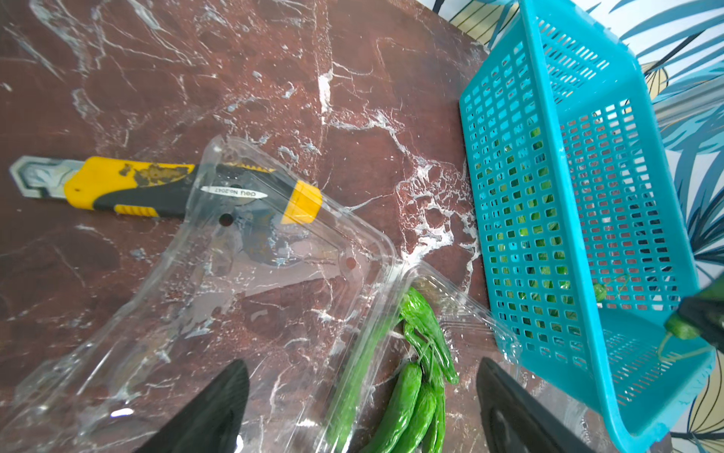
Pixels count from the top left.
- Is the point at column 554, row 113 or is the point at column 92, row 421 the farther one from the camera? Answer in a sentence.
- My answer is the point at column 554, row 113.
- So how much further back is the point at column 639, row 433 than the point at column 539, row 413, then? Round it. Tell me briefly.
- Estimated 10 cm.
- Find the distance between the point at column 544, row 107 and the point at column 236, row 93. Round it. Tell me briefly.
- Looks like 23 cm.
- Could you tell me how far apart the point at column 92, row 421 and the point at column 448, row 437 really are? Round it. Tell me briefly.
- Around 25 cm.
